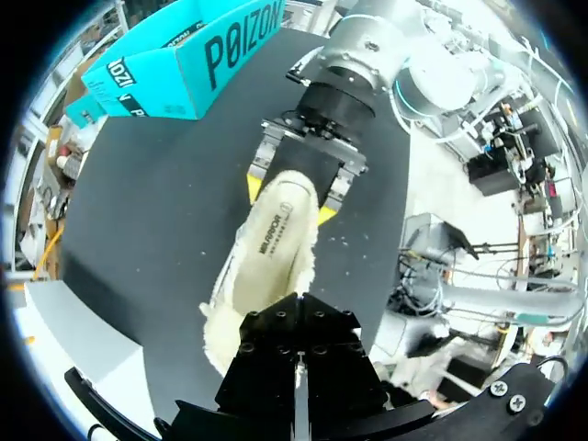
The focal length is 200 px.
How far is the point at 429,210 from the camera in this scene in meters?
1.286

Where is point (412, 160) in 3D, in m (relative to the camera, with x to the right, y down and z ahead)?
(0.895, -0.525, 1.300)

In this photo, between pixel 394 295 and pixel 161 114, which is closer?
pixel 161 114

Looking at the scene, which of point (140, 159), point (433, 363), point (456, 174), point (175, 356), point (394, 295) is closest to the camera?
point (175, 356)

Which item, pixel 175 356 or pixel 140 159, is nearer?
pixel 175 356

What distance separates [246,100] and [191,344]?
40.7 centimetres

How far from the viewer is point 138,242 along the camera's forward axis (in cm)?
21.7

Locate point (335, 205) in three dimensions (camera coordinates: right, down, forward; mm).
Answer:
(44, -25, 233)

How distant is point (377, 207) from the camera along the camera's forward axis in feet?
1.012

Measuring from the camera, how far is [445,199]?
136.2 centimetres

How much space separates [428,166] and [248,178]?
66.41 inches

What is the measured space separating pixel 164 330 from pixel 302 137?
32.8cm

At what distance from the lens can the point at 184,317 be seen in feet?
0.720

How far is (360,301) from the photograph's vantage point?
28.1 cm

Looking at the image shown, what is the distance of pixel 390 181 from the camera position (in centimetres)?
32.4

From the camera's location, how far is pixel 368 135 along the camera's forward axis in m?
0.328

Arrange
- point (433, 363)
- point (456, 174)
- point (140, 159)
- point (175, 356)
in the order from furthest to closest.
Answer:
1. point (456, 174)
2. point (433, 363)
3. point (140, 159)
4. point (175, 356)

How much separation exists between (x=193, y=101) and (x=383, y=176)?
0.344 metres

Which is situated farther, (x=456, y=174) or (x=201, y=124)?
(x=456, y=174)

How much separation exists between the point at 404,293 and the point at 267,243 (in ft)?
3.242

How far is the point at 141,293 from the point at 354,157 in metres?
0.352

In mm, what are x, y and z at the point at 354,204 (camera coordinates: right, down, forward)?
(86, -34, 298)

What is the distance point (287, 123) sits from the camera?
203mm
